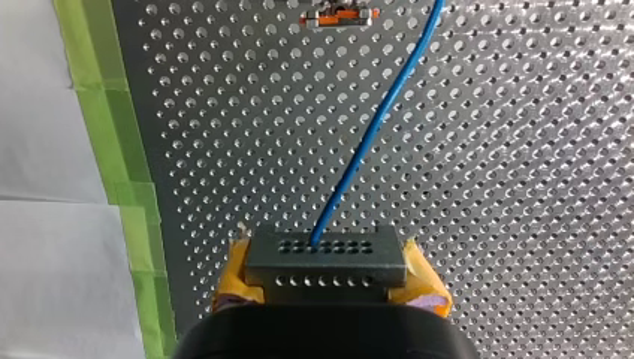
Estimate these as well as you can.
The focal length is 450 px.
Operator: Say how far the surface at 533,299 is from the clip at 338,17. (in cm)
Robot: about 40.6 cm
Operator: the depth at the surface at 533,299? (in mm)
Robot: about 496 mm
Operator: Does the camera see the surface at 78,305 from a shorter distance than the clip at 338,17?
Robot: no
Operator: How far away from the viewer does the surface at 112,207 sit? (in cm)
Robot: about 46.8 cm
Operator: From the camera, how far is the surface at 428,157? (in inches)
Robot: about 17.1 in
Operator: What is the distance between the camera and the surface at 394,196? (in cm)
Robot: about 44.9 cm
